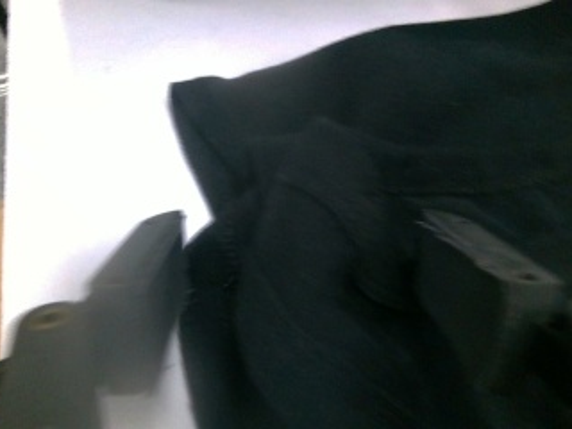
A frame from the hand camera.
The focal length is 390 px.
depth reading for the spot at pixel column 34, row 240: 11.8 centimetres.
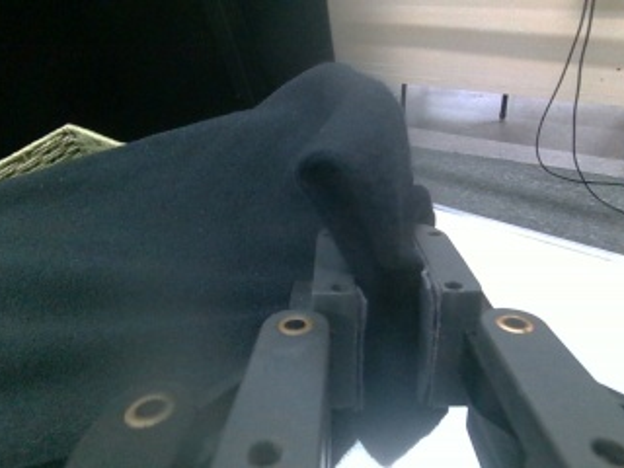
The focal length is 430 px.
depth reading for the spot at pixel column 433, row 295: 7.6 centimetres.
